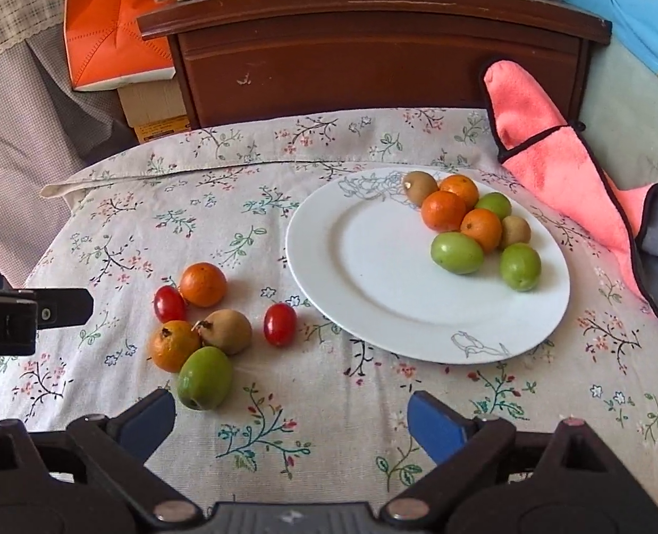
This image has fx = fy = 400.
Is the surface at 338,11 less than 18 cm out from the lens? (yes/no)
no
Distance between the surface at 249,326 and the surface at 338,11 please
~29.6 cm
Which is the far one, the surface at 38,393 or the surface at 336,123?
the surface at 336,123
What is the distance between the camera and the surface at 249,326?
Roughly 22.3 cm.
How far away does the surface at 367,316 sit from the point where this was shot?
Close to 22.6 cm.
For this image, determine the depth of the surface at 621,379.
I'd say 19.7 cm.
